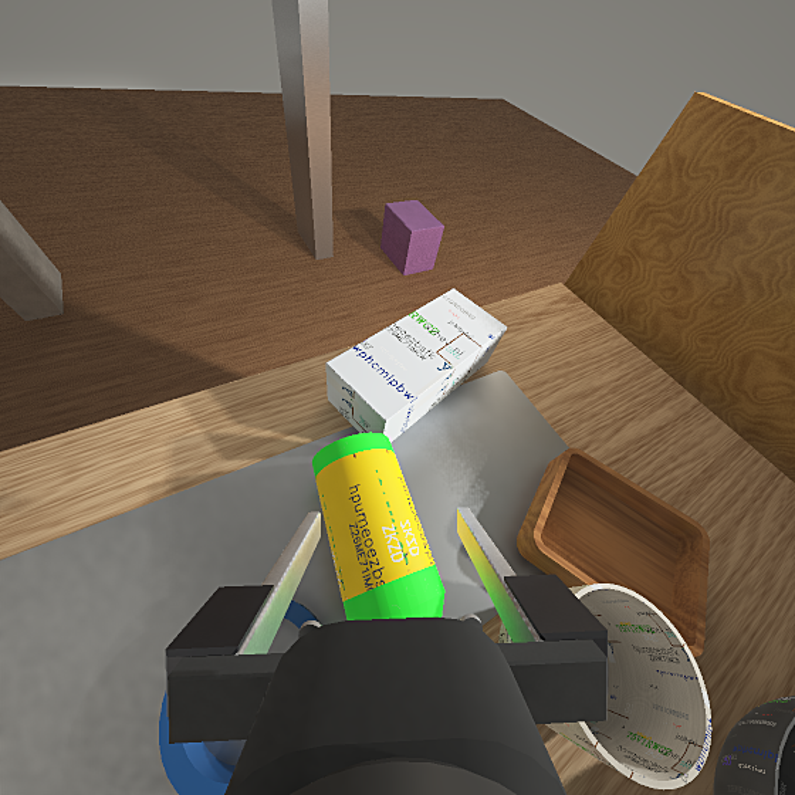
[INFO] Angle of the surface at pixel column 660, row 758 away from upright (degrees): 1
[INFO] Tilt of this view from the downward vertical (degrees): 35
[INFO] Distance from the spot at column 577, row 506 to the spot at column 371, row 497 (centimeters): 21.5
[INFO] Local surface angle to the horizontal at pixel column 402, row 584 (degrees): 4
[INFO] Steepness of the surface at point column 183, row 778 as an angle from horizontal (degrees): 0
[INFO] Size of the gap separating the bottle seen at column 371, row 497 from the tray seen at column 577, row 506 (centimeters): 8.8
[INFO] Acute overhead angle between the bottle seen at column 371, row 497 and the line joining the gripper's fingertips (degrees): 72
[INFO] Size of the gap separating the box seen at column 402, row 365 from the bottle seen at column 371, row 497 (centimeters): 0.7
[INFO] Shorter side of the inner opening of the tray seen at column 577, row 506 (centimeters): 10.3
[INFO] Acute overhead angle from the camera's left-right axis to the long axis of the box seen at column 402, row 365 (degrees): 45
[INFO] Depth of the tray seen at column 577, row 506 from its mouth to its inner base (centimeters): 2.6
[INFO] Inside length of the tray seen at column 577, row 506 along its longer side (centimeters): 12.6
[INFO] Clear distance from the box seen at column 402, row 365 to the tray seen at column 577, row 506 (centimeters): 12.8
